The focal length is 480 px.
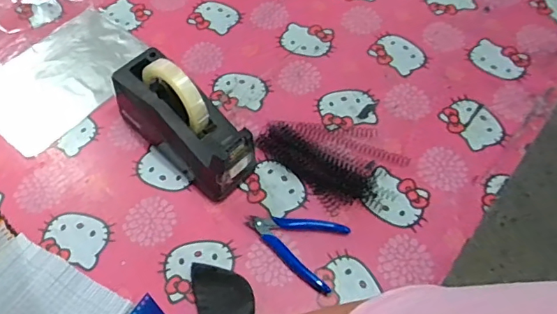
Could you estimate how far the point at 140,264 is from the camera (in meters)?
0.560

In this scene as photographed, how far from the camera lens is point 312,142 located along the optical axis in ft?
2.182

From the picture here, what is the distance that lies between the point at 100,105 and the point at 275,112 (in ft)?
0.845

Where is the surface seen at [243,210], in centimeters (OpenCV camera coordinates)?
(-4.9, 6.8, 61.7)

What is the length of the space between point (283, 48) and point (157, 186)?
1.035 ft

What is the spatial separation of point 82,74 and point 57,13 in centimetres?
15.3

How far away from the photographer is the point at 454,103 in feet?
2.472

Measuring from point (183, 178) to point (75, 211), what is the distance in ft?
0.487

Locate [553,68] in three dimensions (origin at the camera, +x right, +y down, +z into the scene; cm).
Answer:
(40.4, -13.6, 80.8)

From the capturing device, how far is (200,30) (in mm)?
777

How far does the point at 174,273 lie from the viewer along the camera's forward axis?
1.841ft

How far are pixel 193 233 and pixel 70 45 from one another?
1.278 ft

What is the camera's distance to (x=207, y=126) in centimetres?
59.3

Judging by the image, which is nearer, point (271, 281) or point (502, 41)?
point (271, 281)

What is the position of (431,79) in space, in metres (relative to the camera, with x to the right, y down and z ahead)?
(0.221, -0.118, 0.766)

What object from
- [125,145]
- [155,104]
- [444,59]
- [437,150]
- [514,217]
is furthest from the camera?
[514,217]

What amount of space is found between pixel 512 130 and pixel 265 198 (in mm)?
361

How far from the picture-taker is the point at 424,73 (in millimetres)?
775

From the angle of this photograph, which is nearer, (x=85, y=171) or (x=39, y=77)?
(x=85, y=171)

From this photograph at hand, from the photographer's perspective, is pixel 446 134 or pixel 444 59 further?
pixel 444 59

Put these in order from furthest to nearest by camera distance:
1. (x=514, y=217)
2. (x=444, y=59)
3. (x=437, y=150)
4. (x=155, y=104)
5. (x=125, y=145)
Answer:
(x=514, y=217)
(x=444, y=59)
(x=437, y=150)
(x=125, y=145)
(x=155, y=104)

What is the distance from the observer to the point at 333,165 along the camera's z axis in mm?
652

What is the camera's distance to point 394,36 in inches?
32.06
